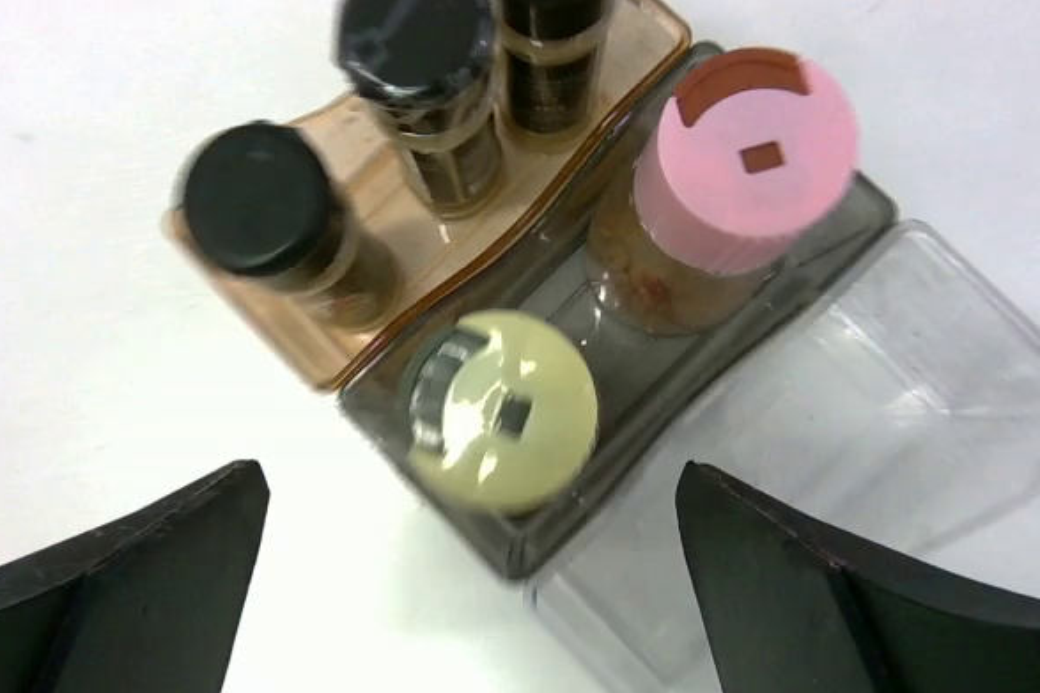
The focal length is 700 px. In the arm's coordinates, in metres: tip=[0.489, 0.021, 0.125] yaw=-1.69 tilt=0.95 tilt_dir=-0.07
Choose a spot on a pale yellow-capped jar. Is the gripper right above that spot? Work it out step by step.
Pale yellow-capped jar: pixel (500, 408)
Spot straight below the gripper: (471, 473)
Error right in the image: about 0.006 m
Error up in the image: about 0.015 m
Image right, in the arm's axes = (cos(yaw), sin(yaw)) = (cos(-1.69), sin(-1.69)) = (-0.119, -0.993)
Image up, in the arm's axes = (-sin(yaw), cos(yaw)) = (0.993, -0.119)
Move = error right * image right + error up * image up = 0.006 * (-0.119, -0.993) + 0.015 * (0.993, -0.119) = (0.014, -0.008) m
Goal = tip + move = (0.489, 0.021) + (0.014, -0.008) = (0.503, 0.013) m
Length of the move = sqrt(0.014^2 + (-0.008)^2) = 0.016 m
Lined up (within 0.02 m)? 0.016 < 0.02, so yes
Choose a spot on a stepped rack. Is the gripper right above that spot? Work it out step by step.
Stepped rack: pixel (916, 401)
Spot straight below the gripper: (471, 473)
Error right in the image: about 0.156 m
Error up in the image: about 0.023 m
Image right, in the arm's axes = (cos(yaw), sin(yaw)) = (cos(-1.69), sin(-1.69)) = (-0.119, -0.993)
Image up, in the arm's axes = (-sin(yaw), cos(yaw)) = (0.993, -0.119)
Move = error right * image right + error up * image up = 0.156 * (-0.119, -0.993) + 0.023 * (0.993, -0.119) = (0.004, -0.158) m
Goal = tip + move = (0.489, 0.021) + (0.004, -0.158) = (0.493, -0.137) m
Length of the move = sqrt(0.004^2 + (-0.158)^2) = 0.158 m
Lined up (within 0.02 m)? 0.158 >= 0.02, so no
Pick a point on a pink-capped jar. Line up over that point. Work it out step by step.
Pink-capped jar: pixel (755, 149)
Spot straight below the gripper: (471, 473)
Error right in the image: about 0.066 m
Error up in the image: about 0.074 m
Image right, in the arm's axes = (cos(yaw), sin(yaw)) = (cos(-1.69), sin(-1.69)) = (-0.119, -0.993)
Image up, in the arm's axes = (-sin(yaw), cos(yaw)) = (0.993, -0.119)
Move = error right * image right + error up * image up = 0.066 * (-0.119, -0.993) + 0.074 * (0.993, -0.119) = (0.066, -0.074) m
Goal = tip + move = (0.489, 0.021) + (0.066, -0.074) = (0.555, -0.053) m
Length of the move = sqrt(0.066^2 + (-0.074)^2) = 0.099 m
Lined up to begin with (within 0.02 m)? 0.099 >= 0.02, so no
